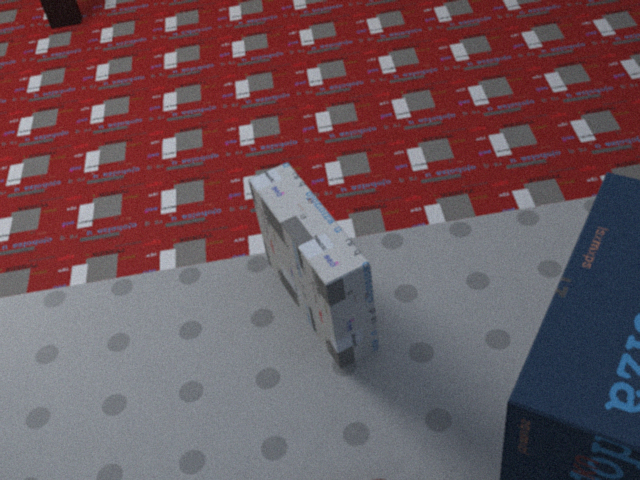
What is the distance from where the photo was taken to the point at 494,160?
1850mm

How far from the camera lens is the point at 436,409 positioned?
1.346 ft

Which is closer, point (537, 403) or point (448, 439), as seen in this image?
point (537, 403)

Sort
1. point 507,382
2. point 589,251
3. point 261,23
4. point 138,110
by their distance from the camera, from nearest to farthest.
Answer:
point 589,251, point 507,382, point 138,110, point 261,23

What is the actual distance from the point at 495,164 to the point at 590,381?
166.7 cm

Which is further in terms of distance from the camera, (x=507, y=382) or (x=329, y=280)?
(x=507, y=382)

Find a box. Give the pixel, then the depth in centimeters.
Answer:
(317, 264), 39.1 centimeters

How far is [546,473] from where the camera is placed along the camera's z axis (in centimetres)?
23.6

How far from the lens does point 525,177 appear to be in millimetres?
1800

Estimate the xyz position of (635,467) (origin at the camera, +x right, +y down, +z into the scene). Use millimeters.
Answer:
(83, 60, 211)

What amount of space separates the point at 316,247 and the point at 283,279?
7.7 centimetres

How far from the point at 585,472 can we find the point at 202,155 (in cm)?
182.0

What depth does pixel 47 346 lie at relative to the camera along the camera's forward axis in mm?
468

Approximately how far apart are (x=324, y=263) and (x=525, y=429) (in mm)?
180

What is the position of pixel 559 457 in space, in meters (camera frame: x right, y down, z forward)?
(0.068, 0.061, 0.226)

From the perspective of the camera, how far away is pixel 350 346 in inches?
16.68

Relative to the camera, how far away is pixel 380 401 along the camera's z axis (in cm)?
41.7

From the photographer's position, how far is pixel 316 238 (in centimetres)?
40.3
